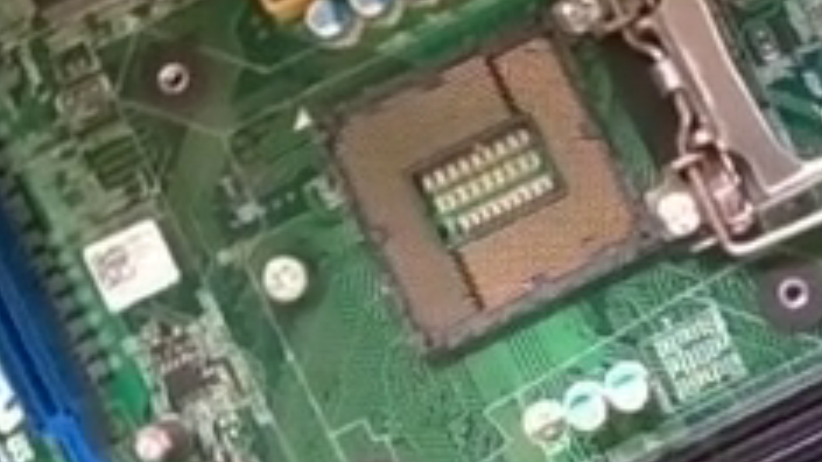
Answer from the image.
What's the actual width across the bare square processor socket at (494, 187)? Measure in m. Around 0.040 meters across.
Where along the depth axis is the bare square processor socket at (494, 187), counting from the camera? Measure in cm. Depth: 22.2 centimeters.
